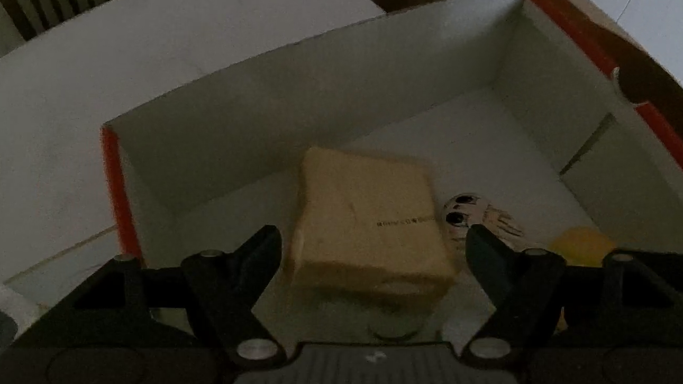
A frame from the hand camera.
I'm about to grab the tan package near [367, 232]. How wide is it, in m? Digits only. 0.070
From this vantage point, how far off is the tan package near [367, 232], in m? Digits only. 0.182
